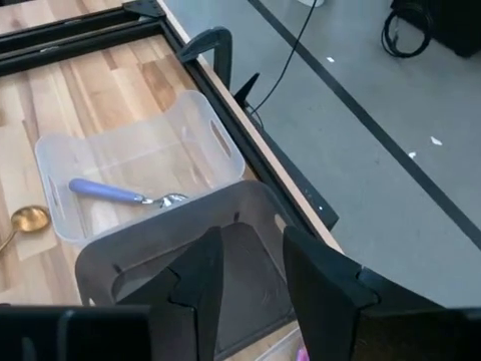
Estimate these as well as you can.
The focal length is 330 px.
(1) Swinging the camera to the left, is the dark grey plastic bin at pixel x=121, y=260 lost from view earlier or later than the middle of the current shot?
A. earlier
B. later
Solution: B
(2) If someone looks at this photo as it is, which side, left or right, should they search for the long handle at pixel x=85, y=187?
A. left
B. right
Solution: A
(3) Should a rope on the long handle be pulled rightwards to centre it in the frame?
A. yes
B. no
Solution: A
